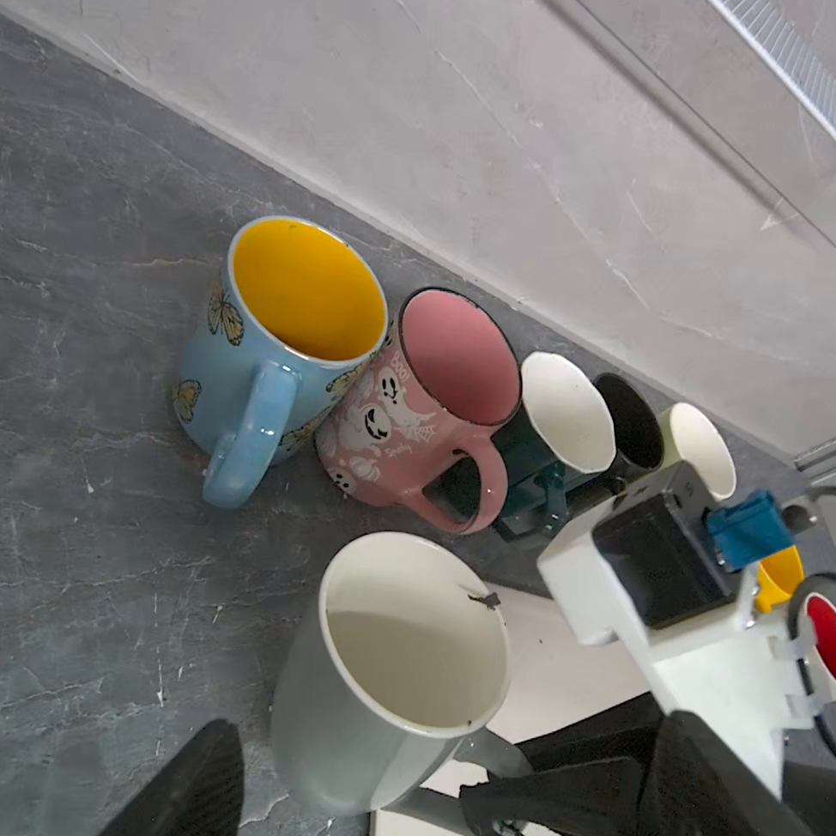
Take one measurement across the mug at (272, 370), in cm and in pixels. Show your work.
Real size ≈ 14.6 cm
Edge pixels: (215, 505), (331, 234)
Size in the image = √((331 - 215)² + (505 - 234)²) = 295 px
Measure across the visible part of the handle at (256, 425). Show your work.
Real size ≈ 7.2 cm
Edge pixels: (216, 506), (286, 366)
Size in the image = √((286 - 216)² + (506 - 366)²) = 157 px
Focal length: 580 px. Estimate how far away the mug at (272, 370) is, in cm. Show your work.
Distance = focal length × real size / size in the image = 580 × 14.6 / 295 = 28.7 cm
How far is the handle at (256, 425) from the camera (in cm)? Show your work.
Distance = focal length × real size / size in the image = 580 × 7.2 / 157 = 26.6 cm
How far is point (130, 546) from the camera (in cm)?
29.3
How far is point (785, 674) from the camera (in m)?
0.152
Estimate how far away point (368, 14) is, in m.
0.426
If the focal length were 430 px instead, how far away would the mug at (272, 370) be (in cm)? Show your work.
Distance = focal length × real size / size in the image = 430 × 14.6 / 295 = 21.3 cm
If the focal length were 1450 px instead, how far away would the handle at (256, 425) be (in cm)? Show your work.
Distance = focal length × real size / size in the image = 1450 × 7.2 / 157 = 66.5 cm
